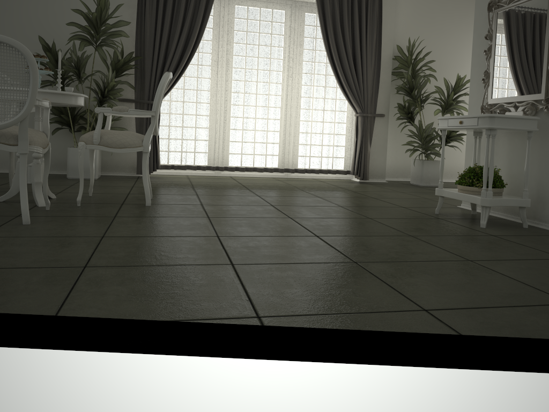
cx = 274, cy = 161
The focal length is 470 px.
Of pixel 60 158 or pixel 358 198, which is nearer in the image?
pixel 358 198

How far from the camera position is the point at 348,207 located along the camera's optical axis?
4.08m

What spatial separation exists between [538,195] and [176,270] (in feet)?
9.35

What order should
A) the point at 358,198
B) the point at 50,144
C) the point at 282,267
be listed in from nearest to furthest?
the point at 282,267 → the point at 50,144 → the point at 358,198

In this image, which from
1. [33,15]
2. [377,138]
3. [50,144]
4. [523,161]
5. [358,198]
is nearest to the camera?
[50,144]

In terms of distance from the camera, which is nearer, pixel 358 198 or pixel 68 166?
pixel 358 198

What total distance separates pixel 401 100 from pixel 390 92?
21 cm

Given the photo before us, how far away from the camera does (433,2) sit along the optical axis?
7.19 m

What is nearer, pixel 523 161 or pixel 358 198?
pixel 523 161

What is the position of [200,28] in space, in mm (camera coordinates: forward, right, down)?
(5991, -940, -1683)

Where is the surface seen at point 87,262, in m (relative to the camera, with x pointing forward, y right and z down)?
(2.04, -0.81, 0.43)

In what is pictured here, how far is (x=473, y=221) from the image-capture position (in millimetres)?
3603

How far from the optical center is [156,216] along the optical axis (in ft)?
10.5

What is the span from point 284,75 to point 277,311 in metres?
5.12

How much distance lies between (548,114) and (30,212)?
371 centimetres

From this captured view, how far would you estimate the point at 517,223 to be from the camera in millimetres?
3624

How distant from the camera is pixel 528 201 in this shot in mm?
3398

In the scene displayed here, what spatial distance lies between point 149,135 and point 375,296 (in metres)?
2.42

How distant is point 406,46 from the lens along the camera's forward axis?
281 inches

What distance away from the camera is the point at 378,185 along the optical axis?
6214mm

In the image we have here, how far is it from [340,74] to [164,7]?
241 centimetres

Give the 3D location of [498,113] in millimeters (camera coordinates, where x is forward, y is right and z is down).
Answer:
(3907, 1848, -394)

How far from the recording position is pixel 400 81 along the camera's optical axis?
714cm
